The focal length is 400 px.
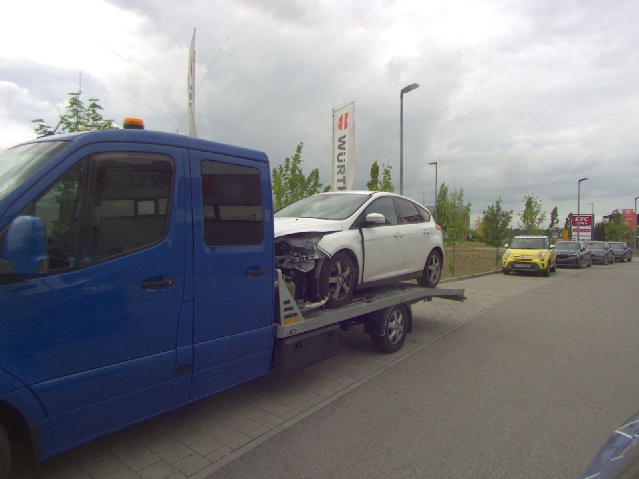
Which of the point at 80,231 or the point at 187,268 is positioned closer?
the point at 80,231

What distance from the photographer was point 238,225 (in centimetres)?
342

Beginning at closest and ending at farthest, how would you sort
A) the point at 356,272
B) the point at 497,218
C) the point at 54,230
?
1. the point at 54,230
2. the point at 356,272
3. the point at 497,218

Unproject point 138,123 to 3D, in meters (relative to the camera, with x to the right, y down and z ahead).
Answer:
(-1.29, -0.79, 2.78)

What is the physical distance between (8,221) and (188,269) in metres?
1.08

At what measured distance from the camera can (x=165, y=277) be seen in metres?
2.68

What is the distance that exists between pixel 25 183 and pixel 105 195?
0.41 metres

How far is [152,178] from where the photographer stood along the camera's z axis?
2.72 m

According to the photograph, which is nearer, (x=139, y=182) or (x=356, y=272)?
(x=139, y=182)

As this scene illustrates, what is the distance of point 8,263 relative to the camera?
200 cm

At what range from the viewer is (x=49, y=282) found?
2.16 meters

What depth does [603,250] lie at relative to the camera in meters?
25.3

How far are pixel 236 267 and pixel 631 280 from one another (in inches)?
629

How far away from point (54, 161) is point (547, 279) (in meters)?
15.9

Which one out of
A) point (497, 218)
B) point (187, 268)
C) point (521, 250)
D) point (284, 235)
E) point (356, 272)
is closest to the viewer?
point (187, 268)

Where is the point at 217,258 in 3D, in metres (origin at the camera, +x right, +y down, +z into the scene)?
(-0.79, 0.14, 3.05)

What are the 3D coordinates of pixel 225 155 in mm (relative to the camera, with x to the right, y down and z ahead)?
(-759, -647, 3153)

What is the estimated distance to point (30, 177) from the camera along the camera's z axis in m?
2.10

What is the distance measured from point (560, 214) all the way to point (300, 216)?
224 feet

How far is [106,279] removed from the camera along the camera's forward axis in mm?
2385

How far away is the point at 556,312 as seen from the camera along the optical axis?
317 inches

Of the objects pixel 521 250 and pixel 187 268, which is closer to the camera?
pixel 187 268

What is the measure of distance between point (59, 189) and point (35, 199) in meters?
0.13
